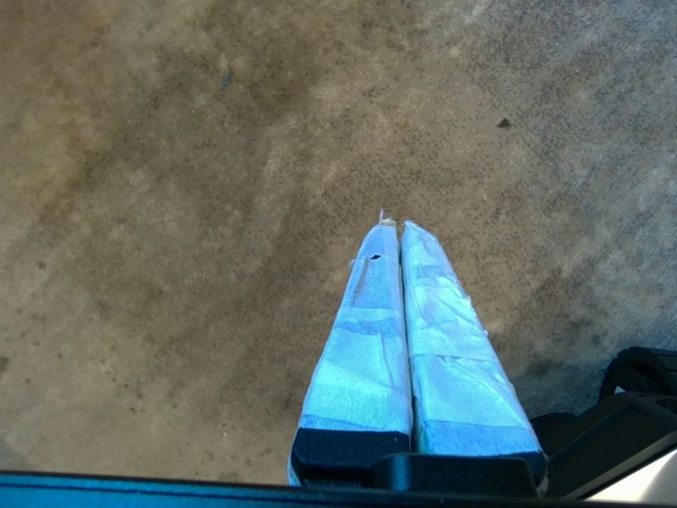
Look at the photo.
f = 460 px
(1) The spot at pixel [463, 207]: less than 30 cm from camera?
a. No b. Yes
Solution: a
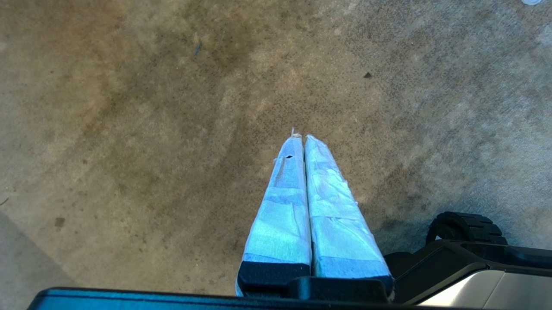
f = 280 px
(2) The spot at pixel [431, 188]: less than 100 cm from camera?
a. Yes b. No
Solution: a
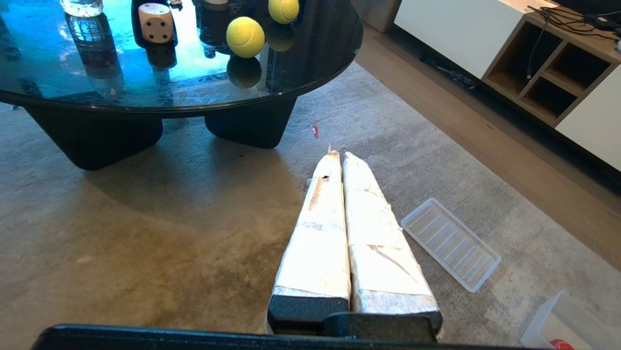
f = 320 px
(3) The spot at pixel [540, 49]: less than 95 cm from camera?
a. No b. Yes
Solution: a
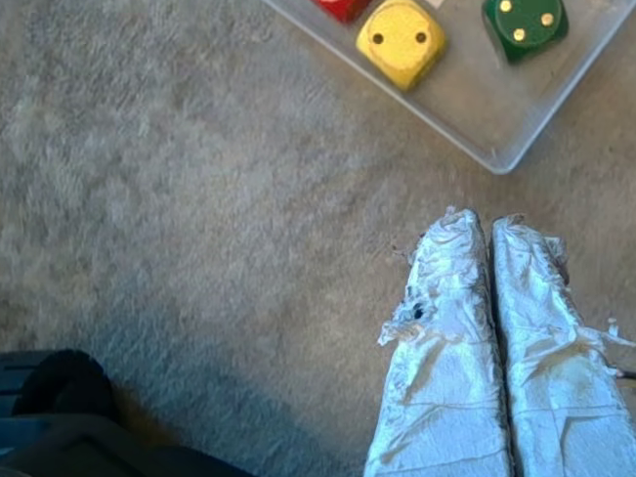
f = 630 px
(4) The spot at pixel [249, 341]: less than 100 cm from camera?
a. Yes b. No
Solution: a
